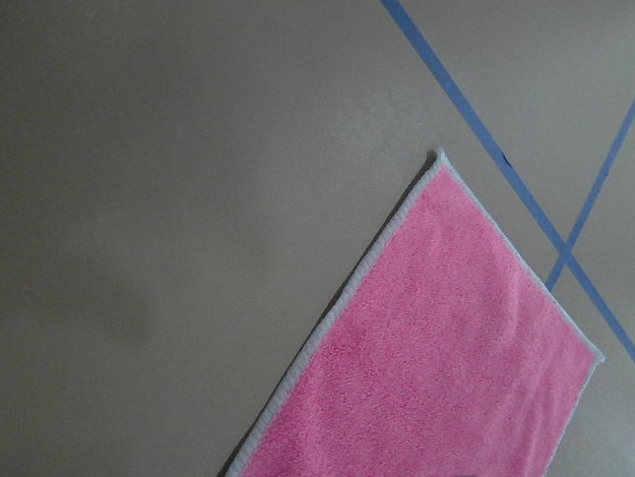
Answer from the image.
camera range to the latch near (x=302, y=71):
Not visible
